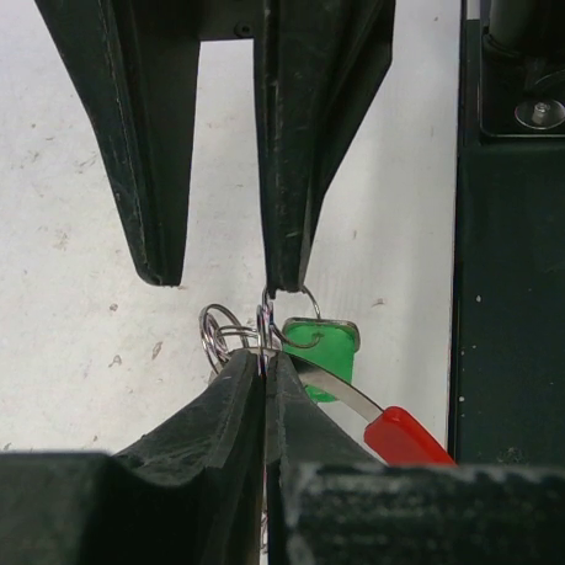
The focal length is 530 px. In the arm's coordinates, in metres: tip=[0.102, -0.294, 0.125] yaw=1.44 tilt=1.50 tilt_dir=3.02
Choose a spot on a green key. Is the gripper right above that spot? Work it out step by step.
Green key: at (334, 350)
Spot straight below the gripper: (313, 482)
Gap right in the image ≈ 0.019 m
Gap up in the image ≈ 0.010 m
Image right, in the arm's axes = (cos(yaw), sin(yaw)) = (cos(1.44), sin(1.44)) = (0.130, 0.991)
Image up, in the arm's axes = (-sin(yaw), cos(yaw)) = (-0.991, 0.130)
Move = gap right · image right + gap up · image up = 0.019 · (0.130, 0.991) + 0.010 · (-0.991, 0.130) = (-0.007, 0.020) m
Goal = tip + move = (0.102, -0.294) + (-0.007, 0.020) = (0.095, -0.274) m
Distance to move = √((-0.007)² + 0.020²) = 0.021 m
Lined up (within 0.02 m)? 0.021 ≥ 0.02, so no
